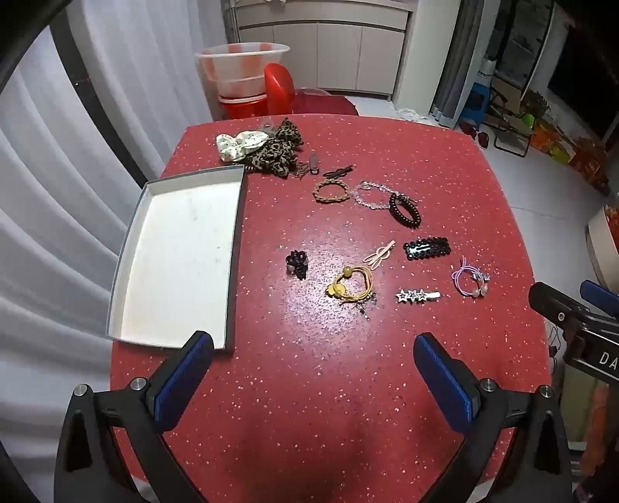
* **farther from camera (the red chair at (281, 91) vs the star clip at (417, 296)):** The red chair
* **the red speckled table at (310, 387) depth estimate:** 0.263 m
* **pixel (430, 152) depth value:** 0.436 m
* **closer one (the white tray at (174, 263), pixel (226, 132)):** The white tray at (174, 263)
